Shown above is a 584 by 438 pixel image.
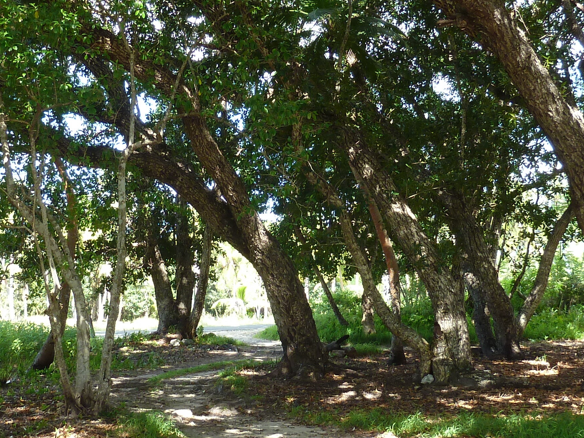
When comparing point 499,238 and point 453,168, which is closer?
point 453,168

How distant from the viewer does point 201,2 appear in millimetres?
9083

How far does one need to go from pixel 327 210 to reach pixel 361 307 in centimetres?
746

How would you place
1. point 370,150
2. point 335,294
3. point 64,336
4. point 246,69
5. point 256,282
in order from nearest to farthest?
point 246,69 < point 370,150 < point 64,336 < point 335,294 < point 256,282

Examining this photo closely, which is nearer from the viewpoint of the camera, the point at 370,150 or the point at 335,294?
the point at 370,150

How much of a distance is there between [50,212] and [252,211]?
3.05 meters

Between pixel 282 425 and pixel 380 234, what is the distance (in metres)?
3.16

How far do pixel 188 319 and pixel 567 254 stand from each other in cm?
1119

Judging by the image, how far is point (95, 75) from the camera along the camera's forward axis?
9.08 m

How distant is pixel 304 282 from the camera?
16.9m

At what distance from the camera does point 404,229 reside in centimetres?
1046

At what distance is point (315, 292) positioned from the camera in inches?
1119

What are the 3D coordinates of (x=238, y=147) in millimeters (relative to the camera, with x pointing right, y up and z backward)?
(-893, 1153, -11546)

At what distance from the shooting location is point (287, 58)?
9.09m

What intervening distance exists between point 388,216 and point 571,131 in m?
2.74

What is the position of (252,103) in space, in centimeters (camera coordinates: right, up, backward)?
(-47, 132, -818)

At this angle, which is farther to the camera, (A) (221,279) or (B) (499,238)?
(A) (221,279)

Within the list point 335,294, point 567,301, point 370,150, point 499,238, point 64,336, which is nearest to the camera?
point 370,150

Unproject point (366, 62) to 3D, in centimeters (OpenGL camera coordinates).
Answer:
(110, 234, -1088)

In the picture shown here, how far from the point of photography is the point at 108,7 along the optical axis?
798 centimetres

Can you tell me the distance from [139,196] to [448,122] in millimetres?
5066

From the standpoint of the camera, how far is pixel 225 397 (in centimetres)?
1077

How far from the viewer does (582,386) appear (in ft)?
33.8
